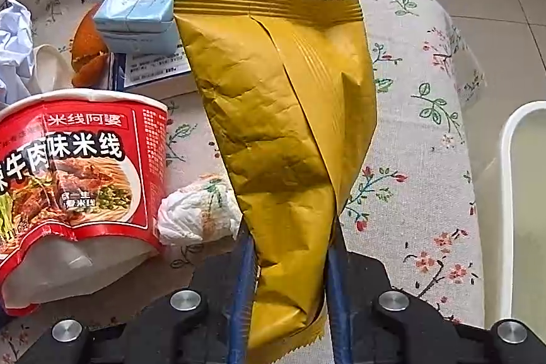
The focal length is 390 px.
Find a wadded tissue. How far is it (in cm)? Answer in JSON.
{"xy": [197, 208], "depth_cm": 17.4}
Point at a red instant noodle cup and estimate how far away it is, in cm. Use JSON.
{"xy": [58, 186], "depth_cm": 14.3}
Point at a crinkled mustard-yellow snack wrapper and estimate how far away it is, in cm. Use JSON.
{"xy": [286, 122], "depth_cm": 10.1}
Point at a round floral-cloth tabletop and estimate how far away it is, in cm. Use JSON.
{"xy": [419, 122], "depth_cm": 22.1}
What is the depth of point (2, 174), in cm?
14.2
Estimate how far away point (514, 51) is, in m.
0.56
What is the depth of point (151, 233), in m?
0.16
